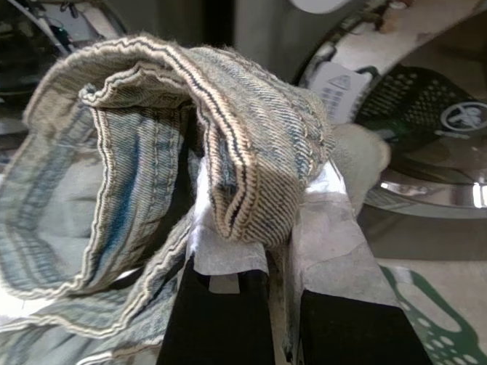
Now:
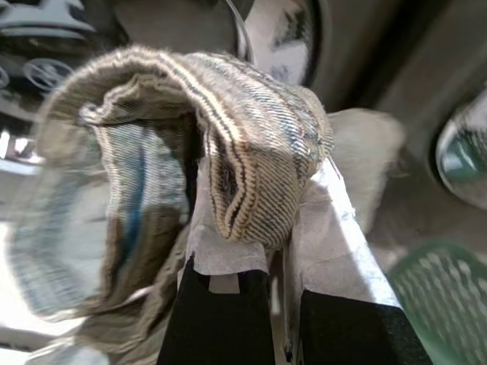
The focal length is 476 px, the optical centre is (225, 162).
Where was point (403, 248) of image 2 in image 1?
hidden
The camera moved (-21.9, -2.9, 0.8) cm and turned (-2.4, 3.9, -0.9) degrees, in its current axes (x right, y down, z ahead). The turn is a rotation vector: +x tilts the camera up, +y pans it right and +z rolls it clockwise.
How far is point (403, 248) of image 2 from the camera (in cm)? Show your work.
In image 1: hidden, so can't triangulate
Depth by eye ≈ 100.6 cm
